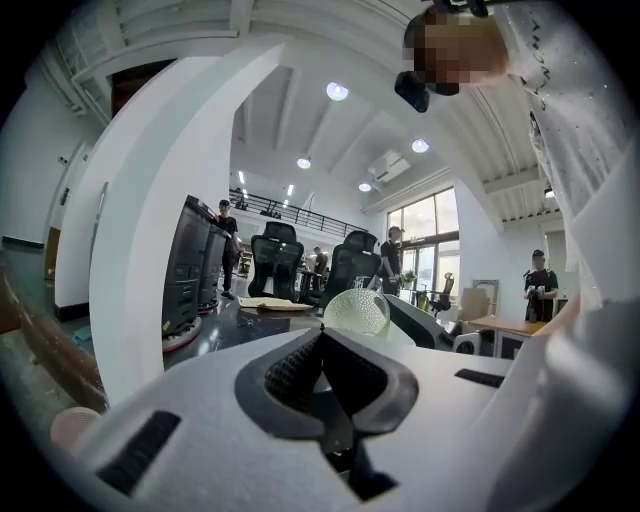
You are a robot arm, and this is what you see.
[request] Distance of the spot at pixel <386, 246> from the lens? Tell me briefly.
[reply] The spot at pixel <386, 246> sits about 2.06 metres away.
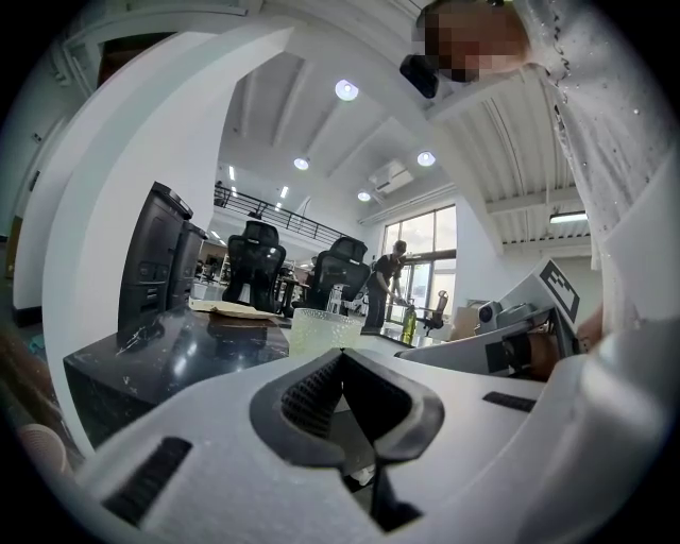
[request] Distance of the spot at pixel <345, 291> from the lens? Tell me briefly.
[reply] The spot at pixel <345, 291> sits about 1.30 metres away.
